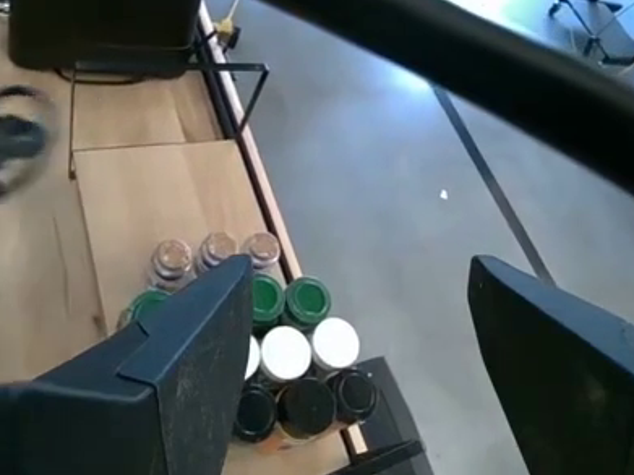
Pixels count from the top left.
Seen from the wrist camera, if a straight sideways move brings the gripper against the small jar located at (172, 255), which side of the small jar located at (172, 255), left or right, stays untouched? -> Left
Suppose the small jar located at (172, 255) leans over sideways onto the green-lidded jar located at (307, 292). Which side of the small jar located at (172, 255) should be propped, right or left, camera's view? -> Right
